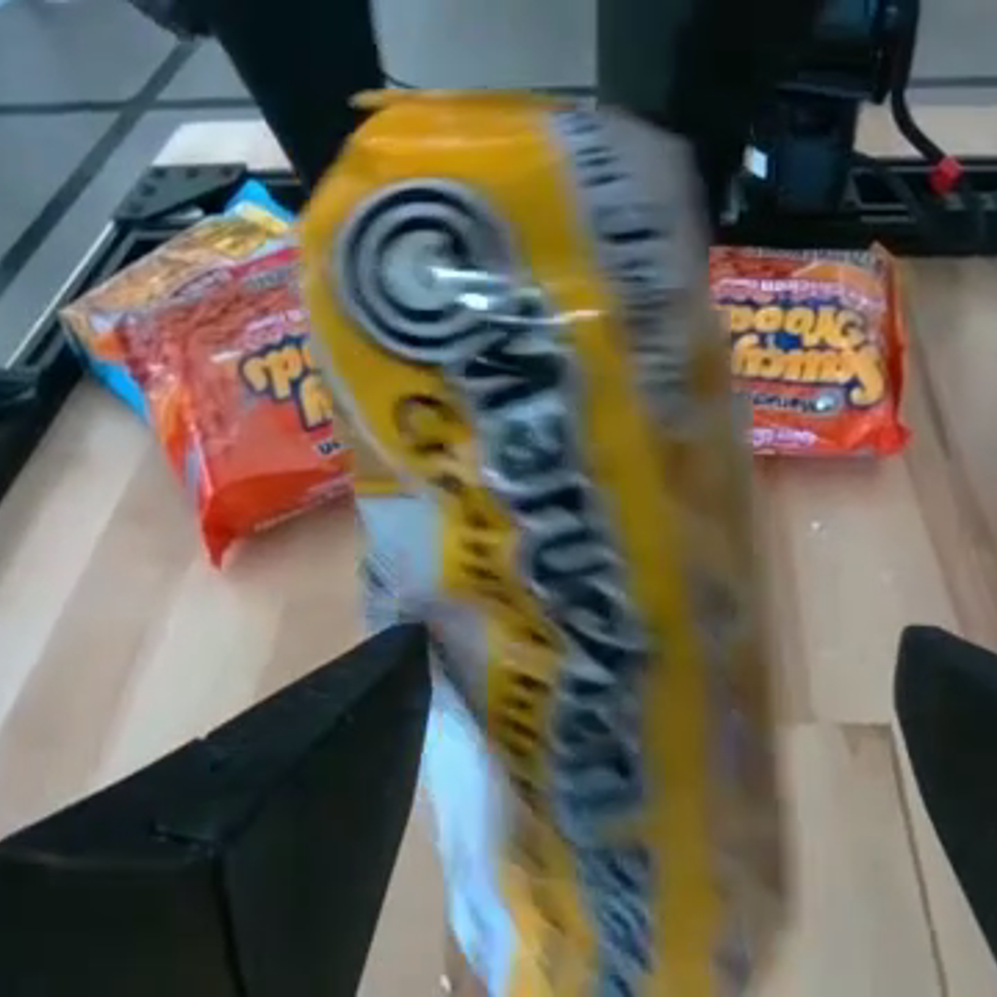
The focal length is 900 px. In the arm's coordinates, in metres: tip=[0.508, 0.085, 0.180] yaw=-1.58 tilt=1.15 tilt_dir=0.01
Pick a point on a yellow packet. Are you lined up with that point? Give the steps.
Yellow packet: pixel (533, 527)
Where the gripper would land if lowered vertically: (666, 663)
Gap right in the picture: about -0.013 m
Gap up in the picture: about -0.005 m, ignoring height (the point only appears above the landing spot because of the viewpoint)
Picture right, in the arm's axes = (cos(yaw), sin(yaw)) = (cos(-1.58), sin(-1.58)) = (-0.009, -1.000)
Picture up, in the arm's axes = (-sin(yaw), cos(yaw)) = (1.000, -0.009)
Move = gap right * picture right + gap up * picture up = -0.013 * (-0.009, -1.000) + (-0.005) * (1.000, -0.009) = (-0.005, 0.013) m
Target = tip + move = (0.508, 0.085) + (-0.005, 0.013) = (0.503, 0.098) m
Distance to move = sqrt((-0.005)^2 + 0.013^2) = 0.014 m
Lined up (within 0.02 m)? 0.014 < 0.02, so yes
